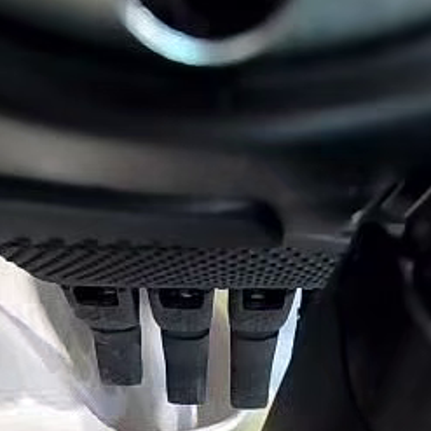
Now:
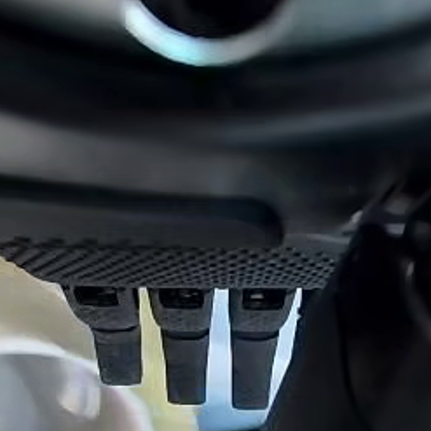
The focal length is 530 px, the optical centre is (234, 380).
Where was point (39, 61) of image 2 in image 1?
on the gripper
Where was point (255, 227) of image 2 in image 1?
on the gripper
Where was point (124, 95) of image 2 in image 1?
on the gripper
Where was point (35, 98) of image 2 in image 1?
on the gripper
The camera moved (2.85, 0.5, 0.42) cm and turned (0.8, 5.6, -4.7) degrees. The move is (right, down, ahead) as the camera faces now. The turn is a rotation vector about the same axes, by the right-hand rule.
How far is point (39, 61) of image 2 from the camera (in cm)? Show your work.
Match in image 1: it moves with the camera, so can't triangulate
Depth by eye: about 4.2 cm
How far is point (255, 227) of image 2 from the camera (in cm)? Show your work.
Match in image 1: it moves with the camera, so can't triangulate
Depth by eye: about 5.5 cm
